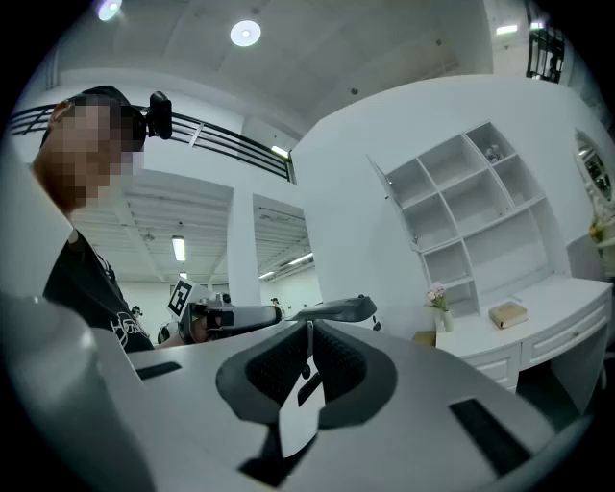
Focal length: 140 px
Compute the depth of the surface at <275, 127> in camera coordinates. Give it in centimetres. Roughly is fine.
316 centimetres
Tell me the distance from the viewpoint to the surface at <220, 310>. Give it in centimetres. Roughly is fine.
17 centimetres
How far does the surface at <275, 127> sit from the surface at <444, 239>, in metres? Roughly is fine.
4.30 metres
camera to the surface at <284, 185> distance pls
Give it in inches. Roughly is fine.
82 inches
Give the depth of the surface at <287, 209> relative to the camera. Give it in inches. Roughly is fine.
84 inches
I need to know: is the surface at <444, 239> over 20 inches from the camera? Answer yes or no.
Yes
